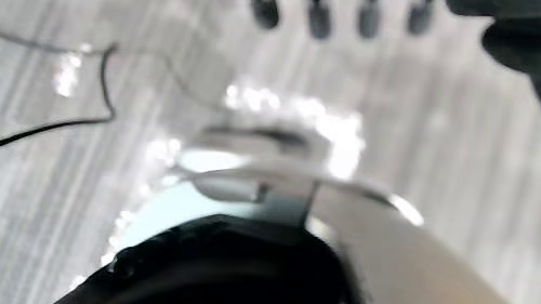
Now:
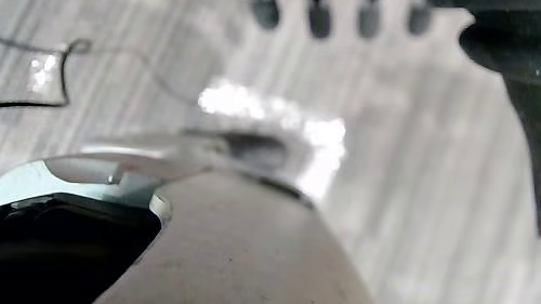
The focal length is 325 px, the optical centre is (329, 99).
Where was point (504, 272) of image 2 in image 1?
[513, 255]
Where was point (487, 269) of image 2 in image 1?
[497, 253]
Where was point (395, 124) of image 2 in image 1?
[411, 118]
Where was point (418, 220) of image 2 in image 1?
[433, 209]
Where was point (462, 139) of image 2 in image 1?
[475, 130]
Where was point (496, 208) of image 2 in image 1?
[506, 195]
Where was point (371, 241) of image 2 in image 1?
hidden
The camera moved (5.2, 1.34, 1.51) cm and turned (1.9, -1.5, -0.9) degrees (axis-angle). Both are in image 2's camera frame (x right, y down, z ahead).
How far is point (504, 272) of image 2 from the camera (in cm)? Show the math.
Match in image 1: (513, 255)
Lens distortion: small
Corrected for the turn = (513, 255) rotated by (-1.9, 1.5, 0.9) degrees = (525, 274)
Parallax in x = 525 - 504 = 21 px
Pixels from centre = 525 - 329 = 196 px
Depth = (focal length · move right - pixels from centre · move ahead) / parallax = (325 · 5.2 - 196 · 1.51) / 21 = (1690 - 295.96) / 21 = 1394.04 / 21 = 66.4 cm
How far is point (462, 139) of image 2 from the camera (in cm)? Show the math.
Match in image 1: (475, 130)
Lens distortion: small
Corrected for the turn = (475, 130) rotated by (-1.9, 1.5, 0.9) degrees = (485, 144)
Parallax in x = 485 - 462 = 23 px
Pixels from centre = 485 - 329 = 156 px
Depth = (focal length · move right - pixels from centre · move ahead) / parallax = (325 · 5.2 - 156 · 1.51) / 23 = (1690 - 235.56) / 23 = 1454.44 / 23 = 63.2 cm
